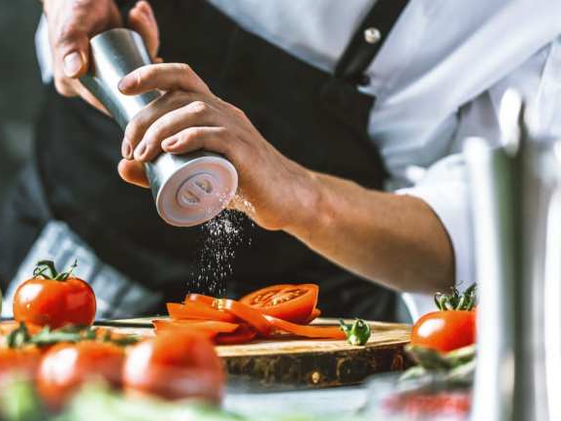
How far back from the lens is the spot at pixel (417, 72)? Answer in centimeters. That's 155.6 cm.
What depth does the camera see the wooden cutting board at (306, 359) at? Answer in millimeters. Somewhere near 1102 mm.
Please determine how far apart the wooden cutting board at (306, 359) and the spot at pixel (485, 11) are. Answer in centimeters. Best guess: 55.4 cm.
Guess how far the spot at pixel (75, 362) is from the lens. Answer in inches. Looks like 33.8 in.
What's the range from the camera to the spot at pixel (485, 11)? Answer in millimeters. 1505 mm.
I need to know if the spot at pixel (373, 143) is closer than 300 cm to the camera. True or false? True
